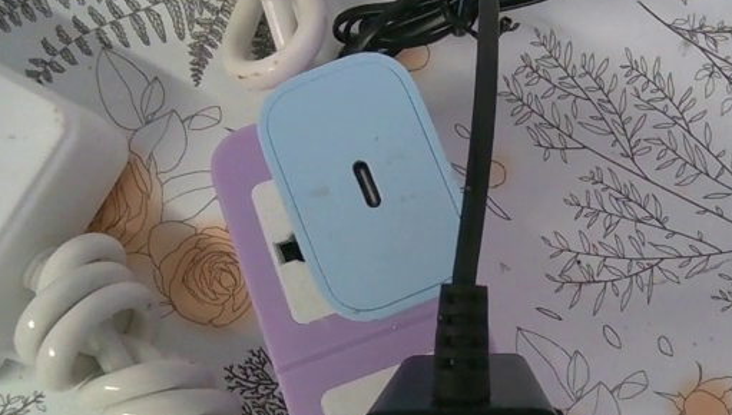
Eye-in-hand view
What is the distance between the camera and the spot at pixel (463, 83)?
17.8 centimetres
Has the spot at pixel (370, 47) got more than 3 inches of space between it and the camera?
yes
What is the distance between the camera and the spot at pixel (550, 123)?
17.3 centimetres
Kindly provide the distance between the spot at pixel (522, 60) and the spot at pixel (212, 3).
9.1 centimetres
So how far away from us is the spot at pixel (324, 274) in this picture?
9.9 centimetres
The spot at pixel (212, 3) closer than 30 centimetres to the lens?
yes
